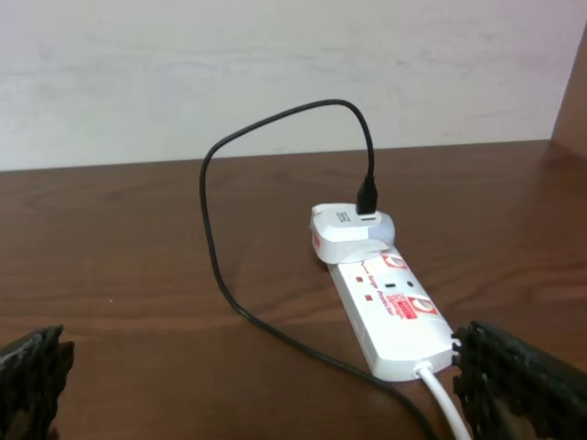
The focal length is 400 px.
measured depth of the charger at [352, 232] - 34 cm
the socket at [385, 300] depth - 31 cm
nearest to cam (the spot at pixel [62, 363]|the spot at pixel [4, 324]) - The spot at pixel [62, 363]
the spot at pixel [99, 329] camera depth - 31 cm
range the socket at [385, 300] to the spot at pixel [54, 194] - 45 cm
